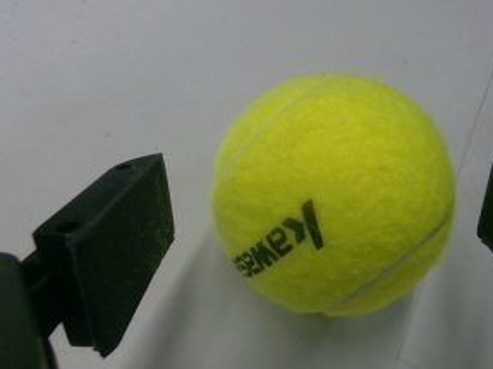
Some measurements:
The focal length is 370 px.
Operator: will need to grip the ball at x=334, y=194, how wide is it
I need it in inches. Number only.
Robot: 2.3
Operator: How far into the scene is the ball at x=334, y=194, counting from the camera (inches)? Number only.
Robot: 3.0
